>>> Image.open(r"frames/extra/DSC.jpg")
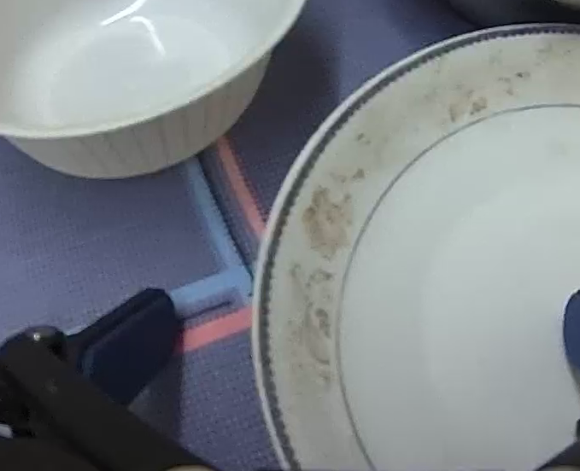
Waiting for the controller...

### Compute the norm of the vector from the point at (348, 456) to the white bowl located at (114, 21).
I'd say 0.160 meters.

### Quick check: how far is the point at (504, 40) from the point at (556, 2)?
Roughly 0.021 meters.

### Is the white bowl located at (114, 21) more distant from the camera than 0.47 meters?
no

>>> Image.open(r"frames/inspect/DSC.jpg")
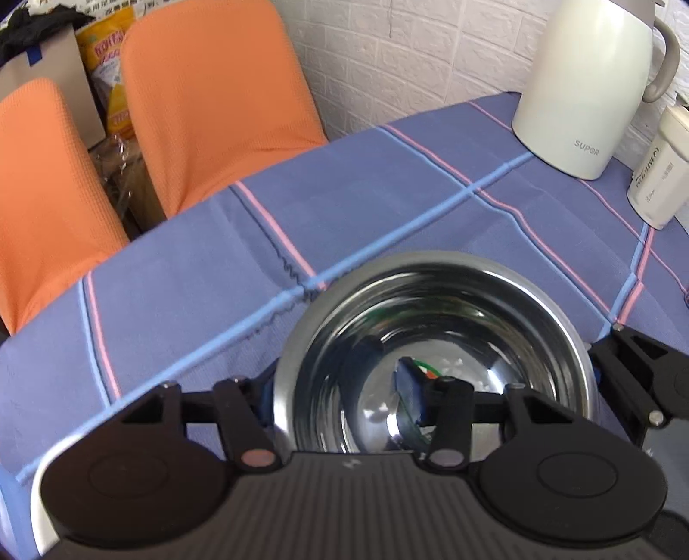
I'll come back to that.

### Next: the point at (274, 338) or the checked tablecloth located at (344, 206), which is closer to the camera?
the point at (274, 338)

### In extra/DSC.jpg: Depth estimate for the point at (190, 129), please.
About 0.155 meters.

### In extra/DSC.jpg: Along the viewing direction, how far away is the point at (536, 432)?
I'd estimate 0.140 meters.

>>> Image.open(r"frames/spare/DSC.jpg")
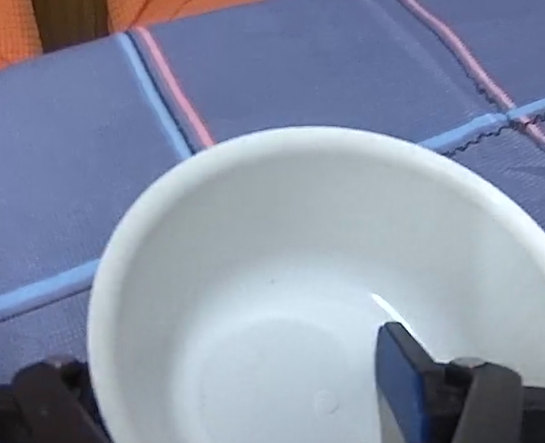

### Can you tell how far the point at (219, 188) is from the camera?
Around 0.137 meters.

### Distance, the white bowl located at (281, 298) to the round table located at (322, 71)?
It's about 0.151 meters.

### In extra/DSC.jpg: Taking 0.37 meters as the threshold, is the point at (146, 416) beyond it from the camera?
no

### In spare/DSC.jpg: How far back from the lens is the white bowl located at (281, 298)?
Estimated at 0.153 meters.

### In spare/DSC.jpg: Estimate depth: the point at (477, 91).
Roughly 0.279 meters.

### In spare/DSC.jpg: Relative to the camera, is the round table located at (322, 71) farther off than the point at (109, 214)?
yes

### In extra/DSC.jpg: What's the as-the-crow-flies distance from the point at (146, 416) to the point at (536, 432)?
0.093 meters

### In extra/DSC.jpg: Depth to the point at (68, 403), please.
About 0.081 meters from the camera.

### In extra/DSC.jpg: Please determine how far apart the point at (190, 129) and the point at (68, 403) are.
About 0.089 meters, straight-line.

